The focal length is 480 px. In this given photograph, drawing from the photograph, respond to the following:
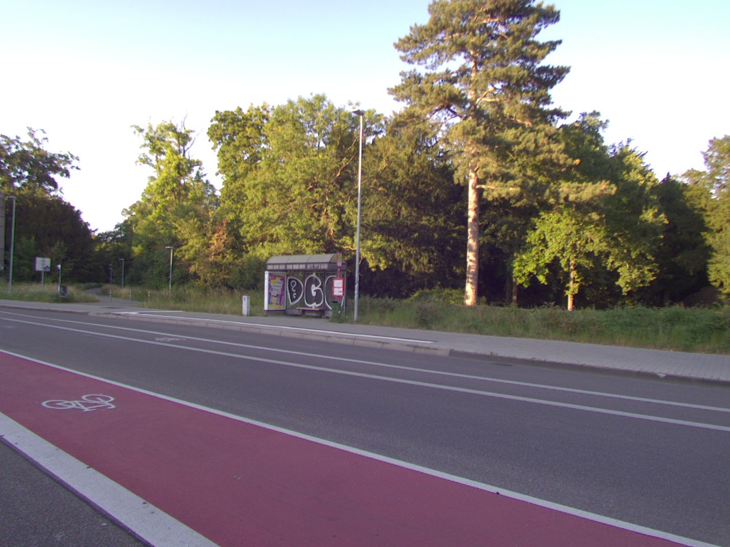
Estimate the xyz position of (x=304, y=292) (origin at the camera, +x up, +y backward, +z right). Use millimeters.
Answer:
(-929, -23674, -3007)

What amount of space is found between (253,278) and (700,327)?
26779 mm

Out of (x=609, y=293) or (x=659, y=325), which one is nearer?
(x=659, y=325)

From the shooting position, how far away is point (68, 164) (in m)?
64.6

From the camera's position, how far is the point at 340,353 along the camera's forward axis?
1203 centimetres

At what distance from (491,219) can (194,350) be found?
42310 mm

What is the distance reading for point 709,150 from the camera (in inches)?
1662

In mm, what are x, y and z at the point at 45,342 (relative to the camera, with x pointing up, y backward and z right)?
(-1743, -11736, -8262)

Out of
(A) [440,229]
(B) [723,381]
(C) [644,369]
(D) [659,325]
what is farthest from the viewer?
(A) [440,229]

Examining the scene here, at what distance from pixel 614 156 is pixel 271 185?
28008 millimetres

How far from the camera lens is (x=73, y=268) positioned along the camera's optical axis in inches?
2275

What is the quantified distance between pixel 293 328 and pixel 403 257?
2842cm

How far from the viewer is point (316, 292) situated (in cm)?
2340

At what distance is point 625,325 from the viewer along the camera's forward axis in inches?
604

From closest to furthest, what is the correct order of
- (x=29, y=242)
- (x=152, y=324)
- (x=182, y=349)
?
(x=182, y=349) < (x=152, y=324) < (x=29, y=242)

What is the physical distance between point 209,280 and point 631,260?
3387 cm

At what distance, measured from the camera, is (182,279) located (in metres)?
42.3

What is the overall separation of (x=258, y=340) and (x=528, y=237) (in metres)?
32.7

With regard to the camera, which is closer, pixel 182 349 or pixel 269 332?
pixel 182 349

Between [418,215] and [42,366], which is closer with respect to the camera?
[42,366]

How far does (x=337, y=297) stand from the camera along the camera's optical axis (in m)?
20.4

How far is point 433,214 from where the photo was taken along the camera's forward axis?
4800 centimetres

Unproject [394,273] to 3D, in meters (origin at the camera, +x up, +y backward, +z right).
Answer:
(0.02, -48.83, 2.92)
